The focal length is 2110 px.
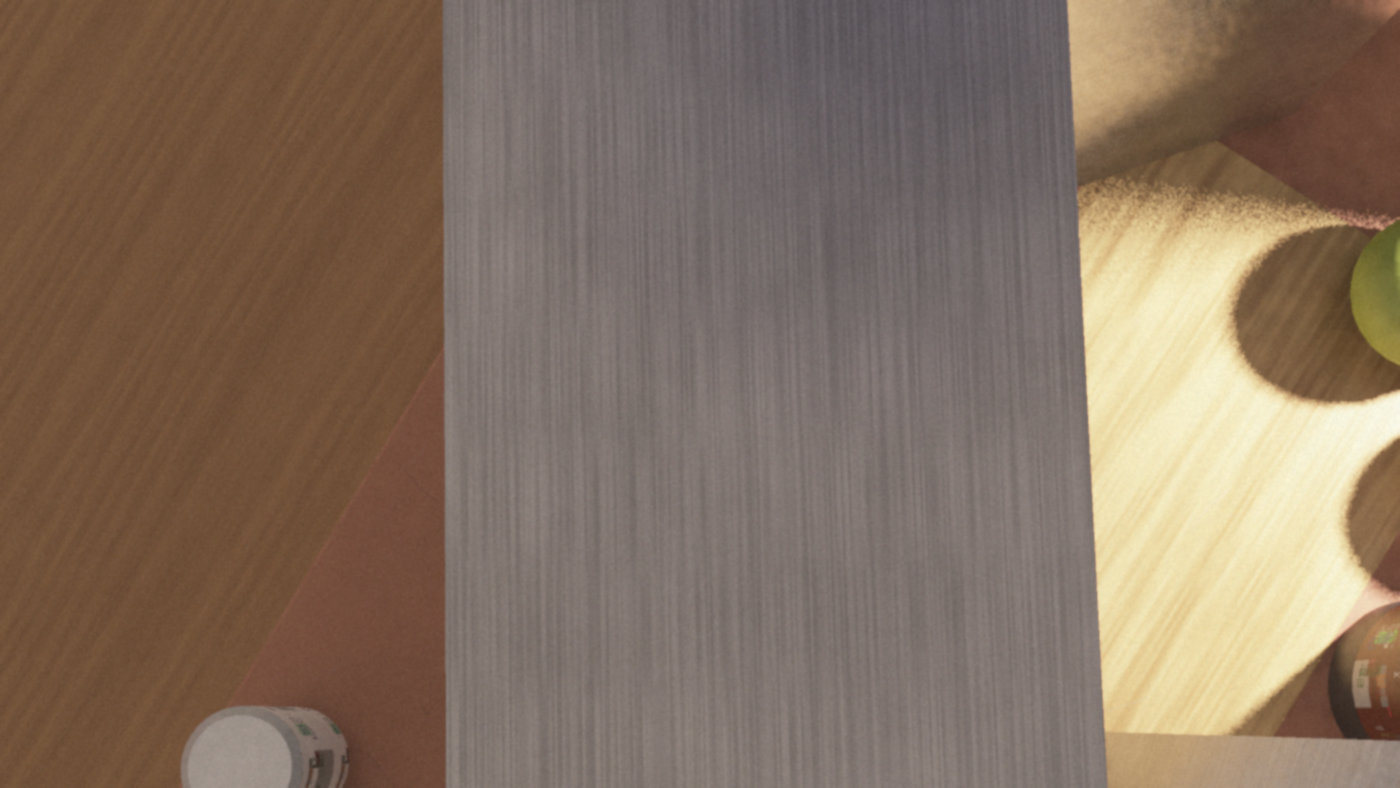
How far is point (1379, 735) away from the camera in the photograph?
3.260 ft

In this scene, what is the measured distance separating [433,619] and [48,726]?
743 millimetres

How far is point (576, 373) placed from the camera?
53.8cm

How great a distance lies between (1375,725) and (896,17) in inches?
22.56

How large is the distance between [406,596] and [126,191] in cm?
80.3

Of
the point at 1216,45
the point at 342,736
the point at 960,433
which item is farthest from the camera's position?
the point at 342,736

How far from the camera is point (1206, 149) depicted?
1.095m

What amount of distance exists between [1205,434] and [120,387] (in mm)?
973

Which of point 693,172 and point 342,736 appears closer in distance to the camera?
point 693,172

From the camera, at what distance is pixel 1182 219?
1090mm

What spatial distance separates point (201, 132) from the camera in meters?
1.750

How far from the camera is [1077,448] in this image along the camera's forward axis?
0.536 m

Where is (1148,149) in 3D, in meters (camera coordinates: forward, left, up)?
(1.054, -0.224, 0.122)

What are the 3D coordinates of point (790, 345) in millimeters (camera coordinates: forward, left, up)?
(539, -23, 12)

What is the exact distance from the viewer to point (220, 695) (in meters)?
1.680

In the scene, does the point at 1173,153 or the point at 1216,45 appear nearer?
the point at 1216,45

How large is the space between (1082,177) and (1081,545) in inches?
22.21

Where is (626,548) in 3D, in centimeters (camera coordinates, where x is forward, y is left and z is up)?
(53.1, 1.9, -3.9)

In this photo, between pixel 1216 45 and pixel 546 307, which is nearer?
pixel 546 307

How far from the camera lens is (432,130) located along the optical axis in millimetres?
1751

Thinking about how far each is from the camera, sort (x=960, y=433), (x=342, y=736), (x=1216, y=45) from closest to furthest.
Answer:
(x=960, y=433)
(x=1216, y=45)
(x=342, y=736)

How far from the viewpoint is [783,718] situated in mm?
525

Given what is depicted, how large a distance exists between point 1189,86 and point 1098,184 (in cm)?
15.3
